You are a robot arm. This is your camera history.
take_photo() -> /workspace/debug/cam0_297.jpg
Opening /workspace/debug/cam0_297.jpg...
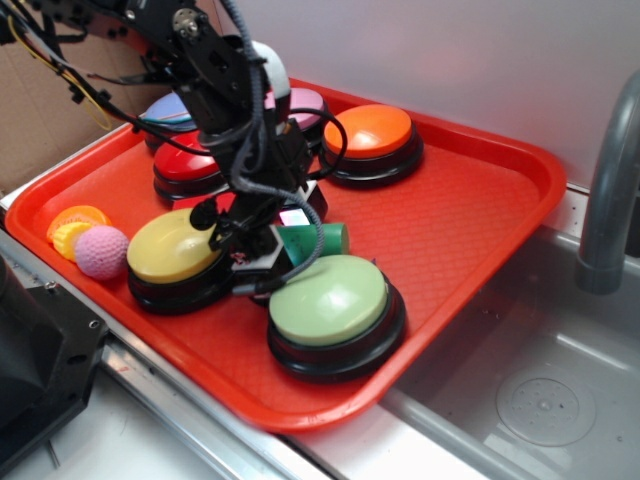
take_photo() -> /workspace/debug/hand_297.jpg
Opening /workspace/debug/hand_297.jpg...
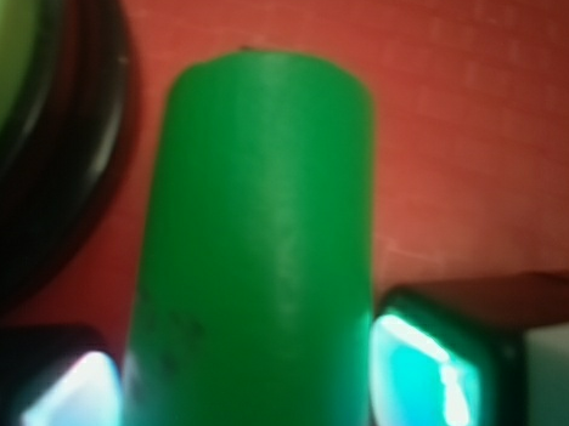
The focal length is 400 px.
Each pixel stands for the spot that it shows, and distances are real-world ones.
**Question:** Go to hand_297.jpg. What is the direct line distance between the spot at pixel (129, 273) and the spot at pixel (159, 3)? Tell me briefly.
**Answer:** 2.0 inches or so.

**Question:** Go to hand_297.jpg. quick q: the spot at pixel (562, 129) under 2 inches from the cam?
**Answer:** no

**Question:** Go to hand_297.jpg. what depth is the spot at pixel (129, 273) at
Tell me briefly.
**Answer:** Maybe 2.6 inches.

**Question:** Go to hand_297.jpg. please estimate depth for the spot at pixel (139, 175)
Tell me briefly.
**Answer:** The depth is 2.8 inches.

